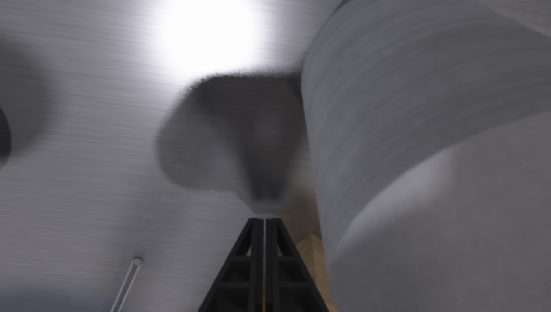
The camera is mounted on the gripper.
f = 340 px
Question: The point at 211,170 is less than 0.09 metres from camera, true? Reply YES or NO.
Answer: NO.

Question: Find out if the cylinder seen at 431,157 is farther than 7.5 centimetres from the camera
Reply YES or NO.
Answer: NO.

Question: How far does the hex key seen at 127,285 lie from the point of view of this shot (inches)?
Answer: 6.6 inches.

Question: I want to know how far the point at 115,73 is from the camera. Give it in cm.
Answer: 10.9 centimetres.

